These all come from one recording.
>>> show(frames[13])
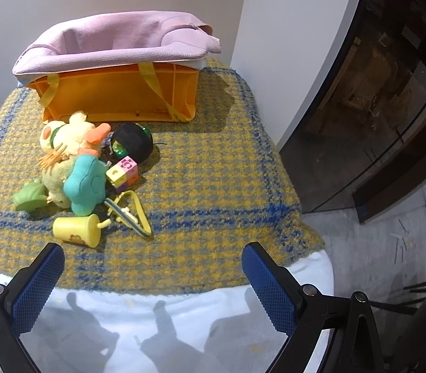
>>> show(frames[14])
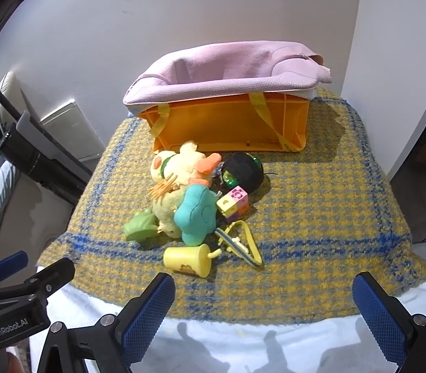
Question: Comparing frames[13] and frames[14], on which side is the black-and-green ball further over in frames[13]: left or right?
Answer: left

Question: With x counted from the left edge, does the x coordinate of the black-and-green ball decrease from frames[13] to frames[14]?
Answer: no

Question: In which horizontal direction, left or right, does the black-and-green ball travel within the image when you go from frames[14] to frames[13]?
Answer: left

